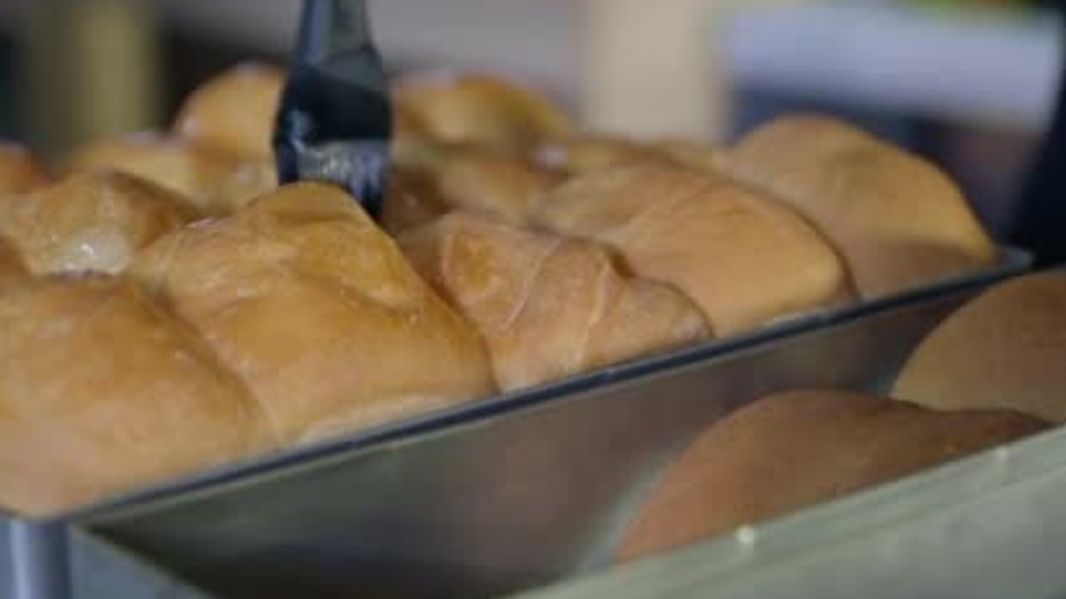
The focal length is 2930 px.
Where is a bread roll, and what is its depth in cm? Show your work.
Position in the image: (804, 460)
Edges: (623, 538), (1036, 419)
Size in the image = sqrt((1036 - 623)^2 + (538 - 419)^2) = 430 px
Real size: about 11.3 cm
Depth = focal length * real size / size in the image = 2930 * 11.3 / 430 = 77.0 cm
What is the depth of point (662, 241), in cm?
87.3
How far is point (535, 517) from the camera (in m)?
0.777
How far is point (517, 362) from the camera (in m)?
0.820
